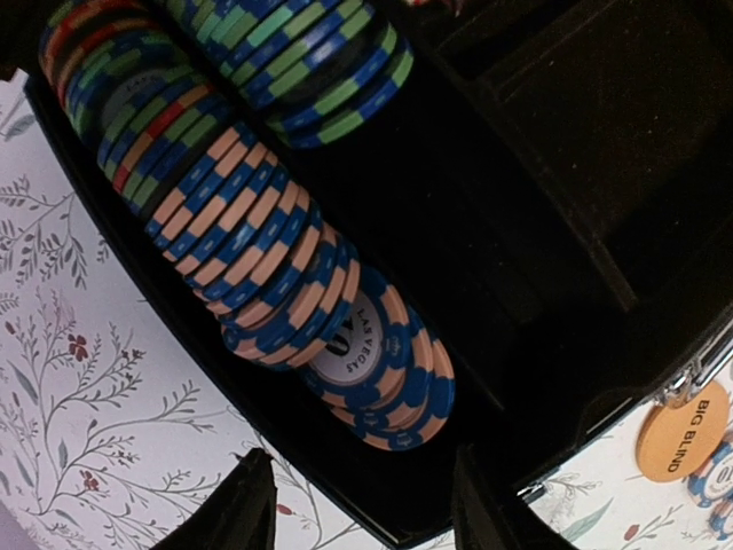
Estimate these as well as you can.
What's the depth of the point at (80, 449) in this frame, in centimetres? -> 15.8 centimetres
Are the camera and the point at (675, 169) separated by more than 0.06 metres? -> yep
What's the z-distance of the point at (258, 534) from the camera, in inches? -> 3.1 inches
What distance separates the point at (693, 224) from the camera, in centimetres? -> 8.8 centimetres
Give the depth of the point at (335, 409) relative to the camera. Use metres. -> 0.105 metres
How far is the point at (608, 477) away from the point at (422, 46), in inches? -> 6.5 inches
